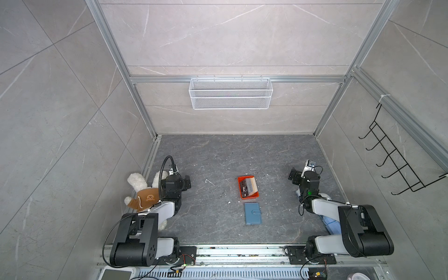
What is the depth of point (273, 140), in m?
1.204
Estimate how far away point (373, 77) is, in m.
0.799
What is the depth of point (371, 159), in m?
0.814
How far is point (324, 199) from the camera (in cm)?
62.1
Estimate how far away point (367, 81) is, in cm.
79.0
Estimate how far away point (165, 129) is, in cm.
124.0
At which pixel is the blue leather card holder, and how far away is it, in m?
(253, 215), 0.855 m
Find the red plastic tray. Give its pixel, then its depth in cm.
(240, 179), 95.9 cm
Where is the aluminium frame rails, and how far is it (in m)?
(341, 78), 0.948 m
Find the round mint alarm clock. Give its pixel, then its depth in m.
(323, 194), 0.904 m
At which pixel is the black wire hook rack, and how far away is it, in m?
(404, 169), 0.652 m
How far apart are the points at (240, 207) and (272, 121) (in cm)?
63.3
